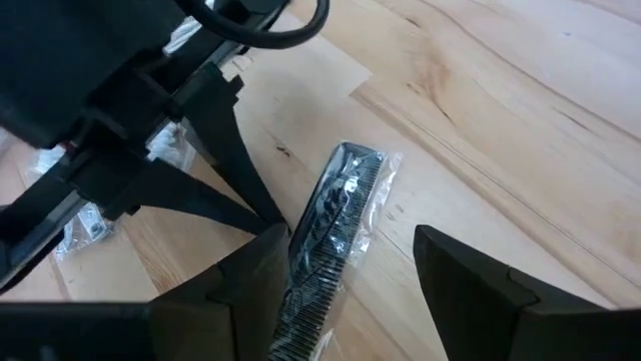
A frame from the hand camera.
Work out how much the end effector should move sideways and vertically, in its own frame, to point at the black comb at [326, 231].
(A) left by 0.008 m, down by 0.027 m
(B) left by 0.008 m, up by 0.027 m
A
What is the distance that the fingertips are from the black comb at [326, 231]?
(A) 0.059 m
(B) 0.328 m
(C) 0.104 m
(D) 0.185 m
A
